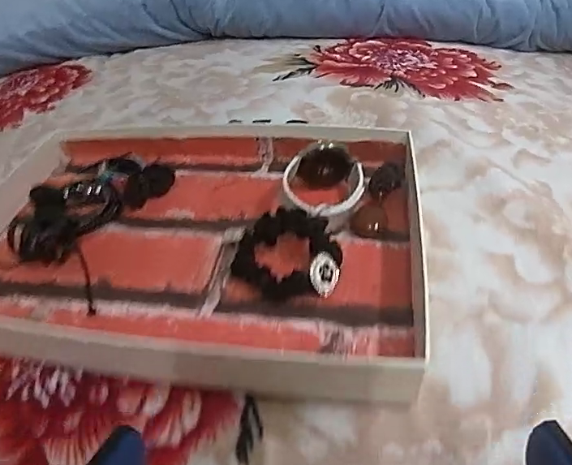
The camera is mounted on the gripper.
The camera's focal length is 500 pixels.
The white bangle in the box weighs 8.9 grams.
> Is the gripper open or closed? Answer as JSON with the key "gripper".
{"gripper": "open"}
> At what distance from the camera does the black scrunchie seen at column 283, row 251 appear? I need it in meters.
0.316 metres
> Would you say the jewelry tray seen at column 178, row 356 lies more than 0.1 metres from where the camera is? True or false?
true
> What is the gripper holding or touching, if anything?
The gripper does not appear to be holding anything.
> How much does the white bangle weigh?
8.9 grams
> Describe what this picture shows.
A shallow box with a red brick-patterned base holds bracelets and other small accessories, and it rests on a floral bedsheet with blue bedding behind it.
